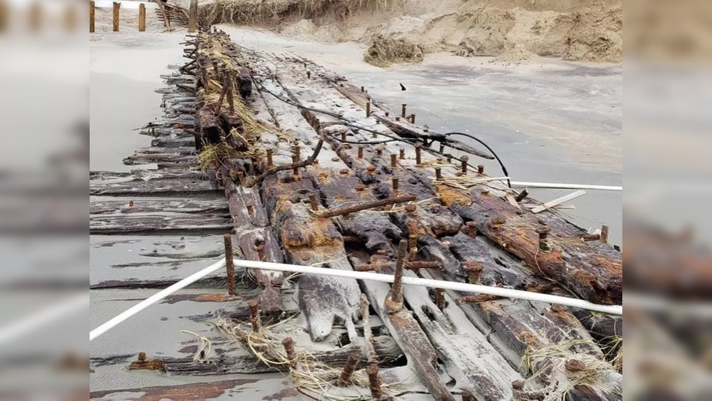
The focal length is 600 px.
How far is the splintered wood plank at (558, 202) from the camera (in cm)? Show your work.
Edge pixels: (532, 211), (586, 191)
Actual size ≈ 42.2 cm
Size in the image = sqrt((586 - 532)^2 + (211 - 191)^2) = 58 px
Depth = focal length * actual size / size in the image = 600 * 42.2 / 58 = 436.6 cm
